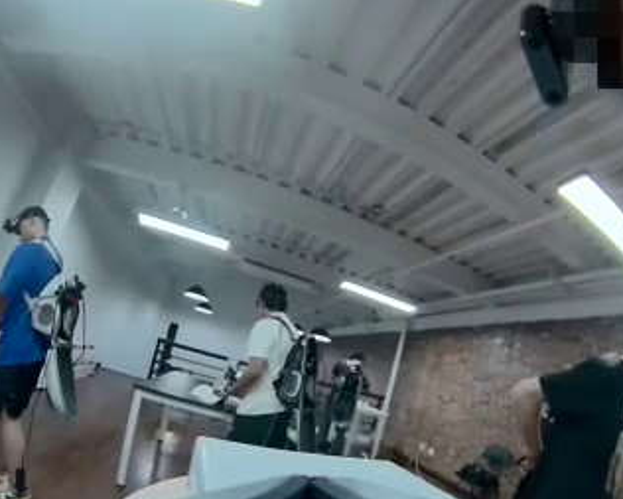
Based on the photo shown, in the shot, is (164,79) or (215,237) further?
(215,237)

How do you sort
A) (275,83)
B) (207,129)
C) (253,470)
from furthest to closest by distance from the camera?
(207,129), (275,83), (253,470)

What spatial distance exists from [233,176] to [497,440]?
4234 mm

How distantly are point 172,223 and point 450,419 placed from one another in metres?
4.420

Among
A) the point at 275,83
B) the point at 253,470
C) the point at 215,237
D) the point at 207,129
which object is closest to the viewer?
the point at 253,470

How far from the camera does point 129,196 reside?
416.8 centimetres

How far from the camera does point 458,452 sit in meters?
3.023

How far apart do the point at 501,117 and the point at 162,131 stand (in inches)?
109.39

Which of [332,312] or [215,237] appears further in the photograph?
[332,312]

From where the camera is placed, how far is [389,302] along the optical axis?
4060mm

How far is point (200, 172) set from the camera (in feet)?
10.016

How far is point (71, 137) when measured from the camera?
2562 millimetres

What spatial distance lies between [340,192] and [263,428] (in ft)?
7.800

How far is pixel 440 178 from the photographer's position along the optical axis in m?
2.499

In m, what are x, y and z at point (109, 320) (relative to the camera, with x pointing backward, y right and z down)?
(-4.166, -3.284, 0.980)

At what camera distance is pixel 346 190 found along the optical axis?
304.8 centimetres

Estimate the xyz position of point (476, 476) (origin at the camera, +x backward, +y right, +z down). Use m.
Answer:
(-2.360, 1.865, 2.328)

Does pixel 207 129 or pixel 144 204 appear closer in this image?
pixel 207 129

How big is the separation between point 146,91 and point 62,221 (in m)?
1.664

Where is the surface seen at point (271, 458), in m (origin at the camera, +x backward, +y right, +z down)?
(-0.408, -0.068, 0.343)

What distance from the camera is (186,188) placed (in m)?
3.013

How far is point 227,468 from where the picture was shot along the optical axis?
0.326 meters

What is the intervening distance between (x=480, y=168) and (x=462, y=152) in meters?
0.174
